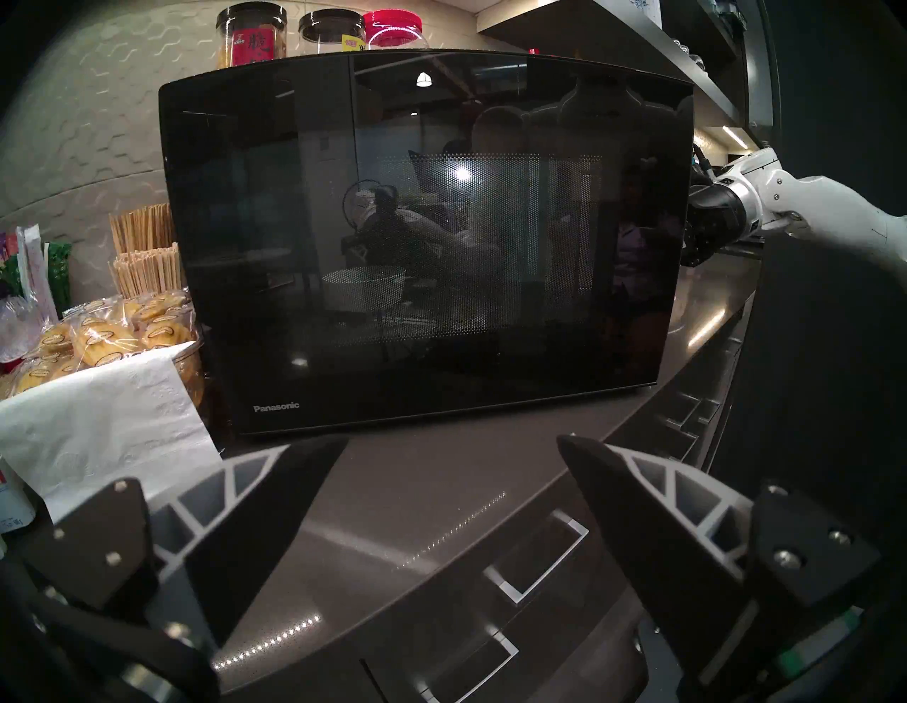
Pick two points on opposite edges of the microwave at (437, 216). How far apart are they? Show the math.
Real size ≈ 29.8 cm
Endpoints: (420, 50), (458, 410)
Size in the image = √((458 − 420)² + (410 − 50)²) = 362 px
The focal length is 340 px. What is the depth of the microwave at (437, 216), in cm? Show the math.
Distance from the camera = focal length × real size / size in the image = 340 × 29.8 / 362 = 28.0 cm
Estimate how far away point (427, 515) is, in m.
0.236
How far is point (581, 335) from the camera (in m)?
0.326
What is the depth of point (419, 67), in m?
0.220
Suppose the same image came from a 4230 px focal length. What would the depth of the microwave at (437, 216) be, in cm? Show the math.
Distance from the camera = focal length × real size / size in the image = 4230 × 29.8 / 362 = 348.2 cm
